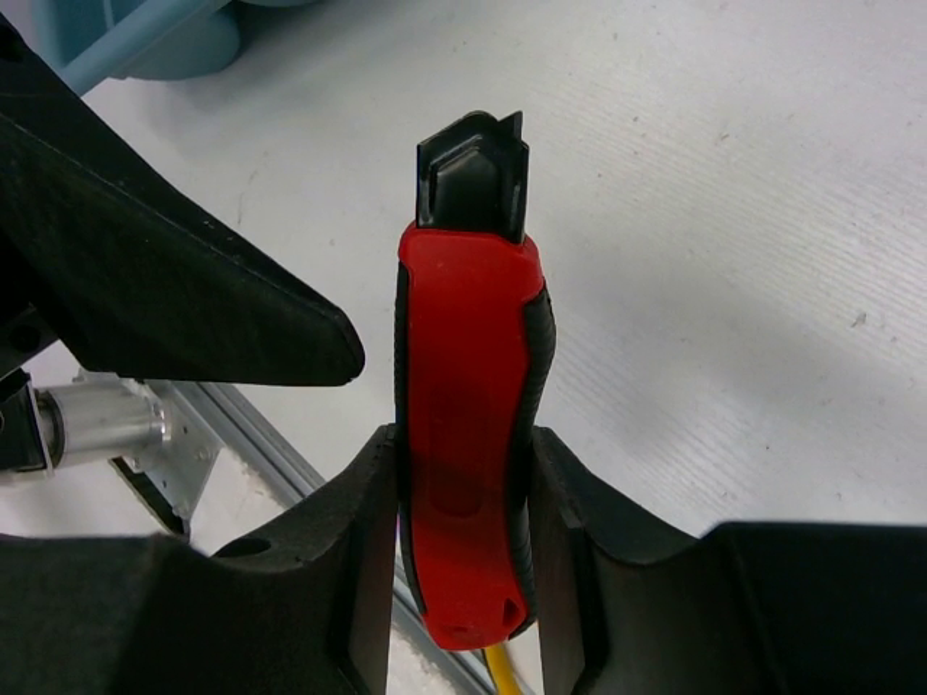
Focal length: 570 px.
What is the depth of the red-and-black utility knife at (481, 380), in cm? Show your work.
True size ≈ 3.2 cm
Opposite edges: (396, 380), (545, 380)
Size in pixels = 545 − 396 = 149 px
Depth = focal length × true size ÷ size in pixels = 570 × 3.2 ÷ 149 = 12.2 cm
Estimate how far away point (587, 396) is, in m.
0.302
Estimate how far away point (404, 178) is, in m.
0.350
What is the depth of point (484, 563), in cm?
14.0
